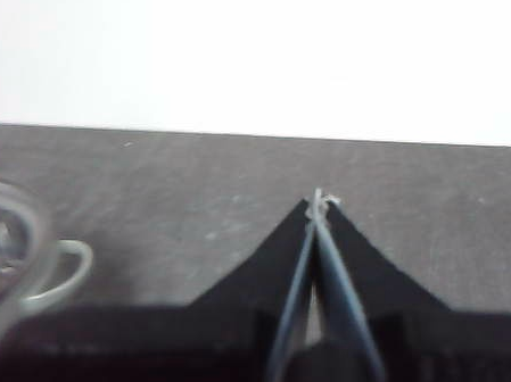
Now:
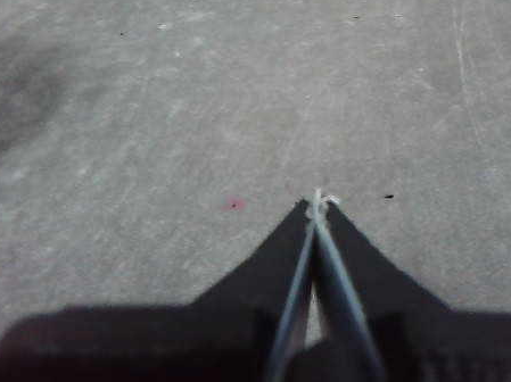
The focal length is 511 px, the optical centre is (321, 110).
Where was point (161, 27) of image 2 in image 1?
[210, 236]
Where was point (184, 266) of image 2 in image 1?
out of view
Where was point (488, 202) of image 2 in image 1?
out of view
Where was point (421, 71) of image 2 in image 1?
hidden
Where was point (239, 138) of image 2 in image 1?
hidden
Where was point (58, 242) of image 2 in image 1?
out of view
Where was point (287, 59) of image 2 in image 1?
hidden
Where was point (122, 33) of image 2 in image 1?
[180, 239]
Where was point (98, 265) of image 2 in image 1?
out of view
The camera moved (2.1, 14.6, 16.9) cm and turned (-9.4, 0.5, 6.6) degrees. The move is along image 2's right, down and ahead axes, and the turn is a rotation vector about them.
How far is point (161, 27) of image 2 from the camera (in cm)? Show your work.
In image 1: (210, 236)
Lens distortion: small
Without the rotation = (210, 236) rotated by (9.4, -0.5, -6.6) degrees = (219, 162)
Disparity in y = 162 - 27 = 135 px
Pixels from centre = 162 - 110 = 52 px
Depth = (focal length * move down - pixels from centre * move ahead) / disparity = (511 * 14.6 - 52 * 16.9) / 135 = (7460.6 - 878.8) / 135 = 6581.8 / 135 = 48.8 cm
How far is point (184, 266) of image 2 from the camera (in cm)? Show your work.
In image 1: out of view, so can't triangulate
Depth by eye ~ 25.9 cm
